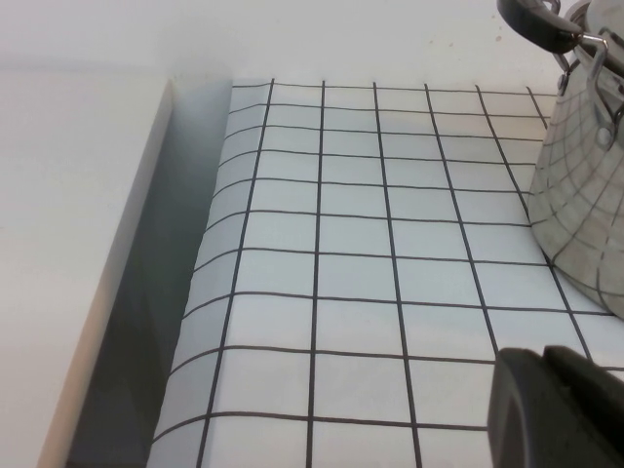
- I need the actual distance from the pot at column 586, row 195 to the pale ledge at column 79, row 244, not the on-screen one.
(a) 15.2 cm
(b) 32.4 cm
- b
- which of the point at column 543, row 198 and the point at column 587, row 444 does the camera see from farther away
(a) the point at column 587, row 444
(b) the point at column 543, row 198
- b
- Quick one: the point at column 386, row 414 or the pot at column 586, row 195, which is farther out from the camera?
(a) the pot at column 586, row 195
(b) the point at column 386, row 414
- a
- Depth ordering question: the point at column 141, row 378 in front of the pale ledge at column 79, row 244 relative to the camera?
(a) Yes
(b) No
- b
- Distance from camera to the point at column 65, row 253: does it exceed 30 cm?
(a) No
(b) Yes
- b
- Range to the point at column 201, row 303?
(a) 10.4 cm
(b) 19.9 cm
(c) 38.0 cm
(d) 72.6 cm
- c
